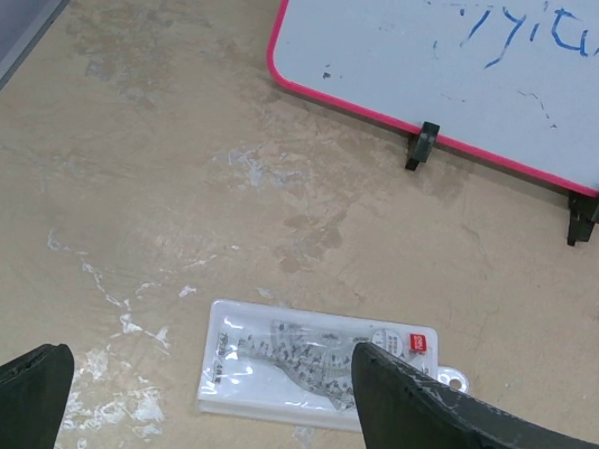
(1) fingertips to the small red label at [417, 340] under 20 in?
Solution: Yep.
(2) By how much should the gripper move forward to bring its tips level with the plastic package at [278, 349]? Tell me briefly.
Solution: The approach depth from the fingertips to the plastic package at [278, 349] is about 11.6 cm.
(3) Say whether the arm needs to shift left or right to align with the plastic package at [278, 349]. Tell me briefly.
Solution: The lateral correction needed for the plastic package at [278, 349] is to the right.
